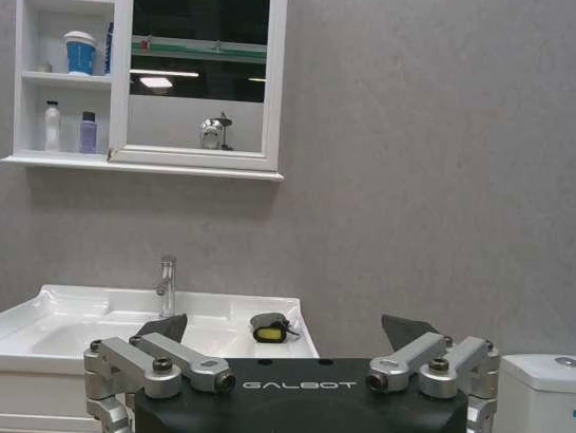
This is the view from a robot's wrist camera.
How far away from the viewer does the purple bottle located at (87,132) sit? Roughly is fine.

The depth is 114 cm.

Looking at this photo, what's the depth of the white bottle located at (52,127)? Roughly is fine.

About 114 cm.

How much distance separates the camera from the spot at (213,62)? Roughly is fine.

I'd estimate 117 cm.

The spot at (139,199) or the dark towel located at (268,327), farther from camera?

That's the spot at (139,199).

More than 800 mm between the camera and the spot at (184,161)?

Yes.

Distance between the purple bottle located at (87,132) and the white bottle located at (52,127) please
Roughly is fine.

It comes to 11 cm.

